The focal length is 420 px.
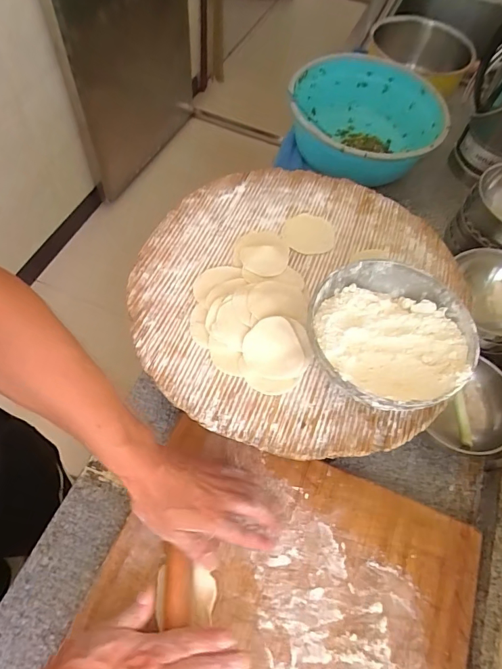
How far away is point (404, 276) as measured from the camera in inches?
18.81

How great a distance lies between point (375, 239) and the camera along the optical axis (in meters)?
0.581

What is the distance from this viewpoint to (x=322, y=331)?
429 mm

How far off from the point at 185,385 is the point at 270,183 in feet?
1.089

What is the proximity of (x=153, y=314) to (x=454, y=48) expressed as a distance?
2.725 feet

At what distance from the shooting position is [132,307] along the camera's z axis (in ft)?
1.645

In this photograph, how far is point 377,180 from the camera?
0.778m

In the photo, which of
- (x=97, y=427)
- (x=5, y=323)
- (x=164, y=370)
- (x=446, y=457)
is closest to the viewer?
(x=5, y=323)

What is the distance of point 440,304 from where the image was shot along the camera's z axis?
46.7cm

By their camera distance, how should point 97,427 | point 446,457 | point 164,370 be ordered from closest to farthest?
1. point 97,427
2. point 164,370
3. point 446,457

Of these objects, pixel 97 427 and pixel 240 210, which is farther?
pixel 240 210

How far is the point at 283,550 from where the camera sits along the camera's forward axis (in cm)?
47.5

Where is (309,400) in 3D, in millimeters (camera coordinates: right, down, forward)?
(64, 73, 463)

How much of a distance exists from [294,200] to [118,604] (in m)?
0.542

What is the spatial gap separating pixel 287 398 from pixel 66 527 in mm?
302

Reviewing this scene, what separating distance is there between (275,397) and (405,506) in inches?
8.57

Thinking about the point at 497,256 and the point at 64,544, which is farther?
the point at 497,256

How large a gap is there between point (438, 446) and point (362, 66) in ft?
2.276

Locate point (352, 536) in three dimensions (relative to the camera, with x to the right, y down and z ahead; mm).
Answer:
(117, 235, 487)

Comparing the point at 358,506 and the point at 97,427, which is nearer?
the point at 97,427

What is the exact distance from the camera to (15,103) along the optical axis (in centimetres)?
114.9

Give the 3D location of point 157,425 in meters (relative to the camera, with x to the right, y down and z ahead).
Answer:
(-0.126, 0.122, 0.560)

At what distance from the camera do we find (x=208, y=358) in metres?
0.478
